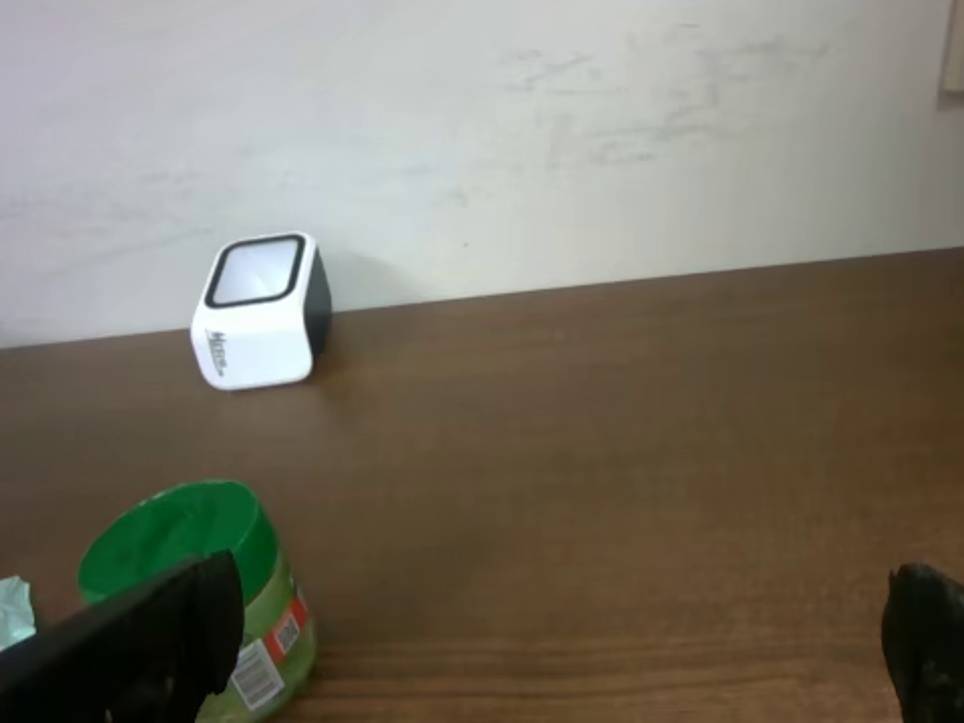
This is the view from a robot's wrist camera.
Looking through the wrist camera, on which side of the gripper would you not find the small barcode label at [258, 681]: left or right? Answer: right
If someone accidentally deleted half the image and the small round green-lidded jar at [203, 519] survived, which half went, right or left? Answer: right
